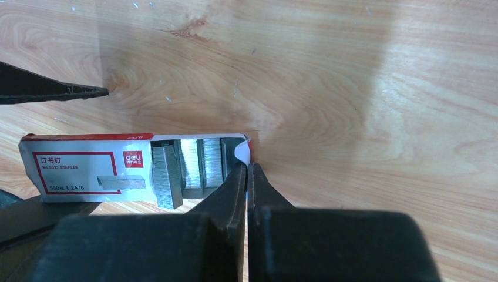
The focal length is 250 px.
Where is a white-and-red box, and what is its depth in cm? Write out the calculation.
Location: (75, 164)
Edges: (134, 133), (135, 200)
Size in pixels = sqrt((135 - 134)^2 + (200 - 133)^2) = 67 px
Actual size: about 3.9 cm
Depth = focal length * actual size / size in pixels = 250 * 3.9 / 67 = 14.6 cm
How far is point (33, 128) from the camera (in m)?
0.218
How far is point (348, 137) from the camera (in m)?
0.125
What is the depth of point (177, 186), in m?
0.145
